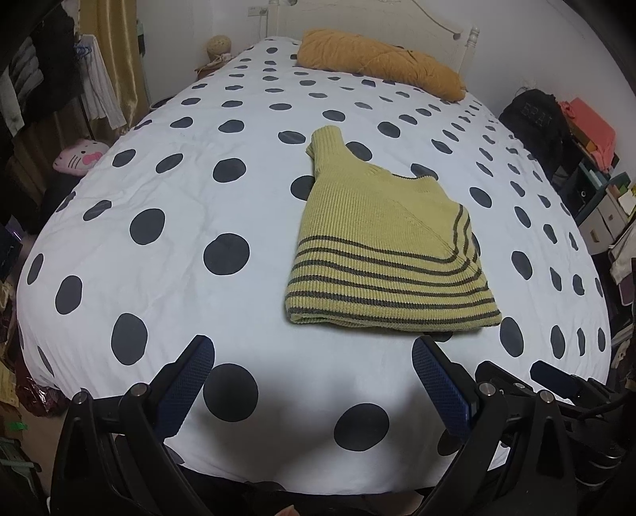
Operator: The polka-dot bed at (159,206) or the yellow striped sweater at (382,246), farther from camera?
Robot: the polka-dot bed
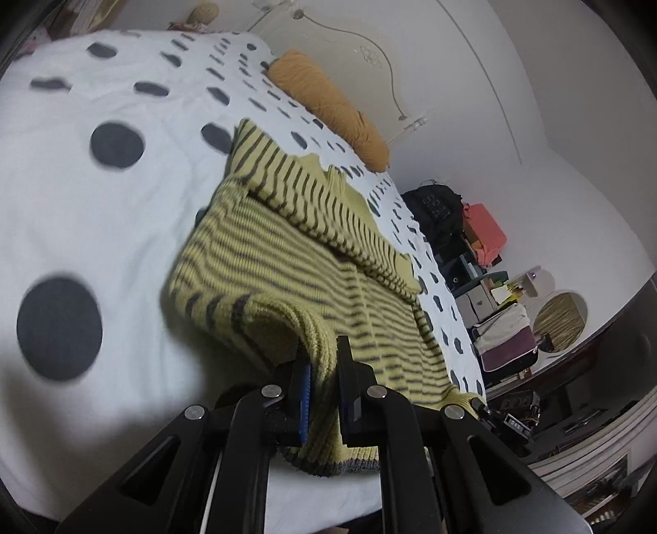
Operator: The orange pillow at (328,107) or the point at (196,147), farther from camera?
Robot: the orange pillow at (328,107)
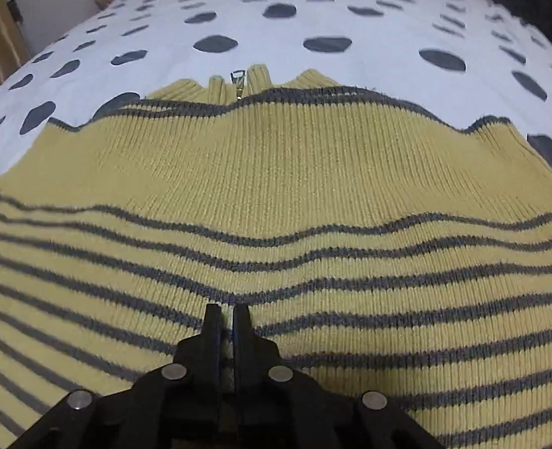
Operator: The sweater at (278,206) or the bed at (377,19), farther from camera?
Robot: the bed
